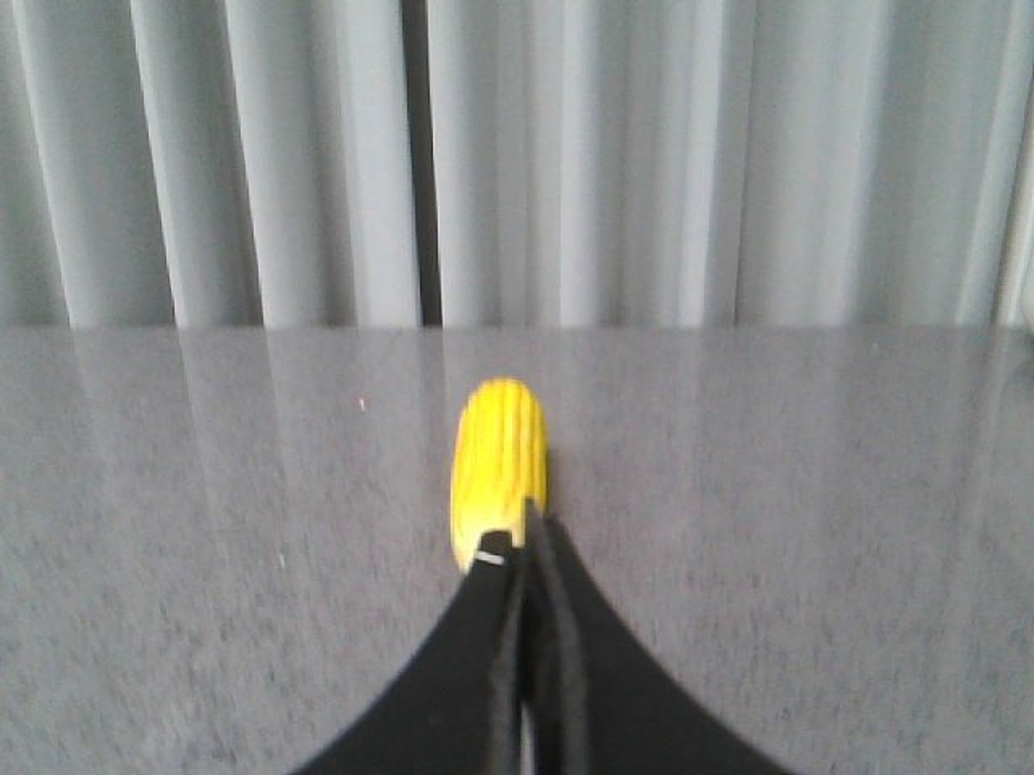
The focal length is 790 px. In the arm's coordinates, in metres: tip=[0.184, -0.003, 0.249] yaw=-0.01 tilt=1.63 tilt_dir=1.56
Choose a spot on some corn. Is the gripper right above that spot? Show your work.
Corn: at (496, 460)
Spot straight below the gripper: below the picture
Gap right in the picture ≈ -0.017 m
Gap up in the picture ≈ 0.250 m
Picture right, in the arm's axes = (cos(yaw), sin(yaw)) = (cos(-0.01), sin(-0.01)) = (1.000, -0.010)
Picture up, in the arm's axes = (-sin(yaw), cos(yaw)) = (0.010, 1.000)
Move = gap right × picture right + gap up × picture up = -0.017 × (1.000, -0.010) + 0.250 × (0.010, 1.000) = (-0.015, 0.250) m
Goal = tip + move = (0.184, -0.003) + (-0.015, 0.250) = (0.169, 0.247) m
Length of the move = √((-0.015)² + 0.250²) = 0.250 m
Lined up (within 0.02 m)? 0.250 ≥ 0.02, so no
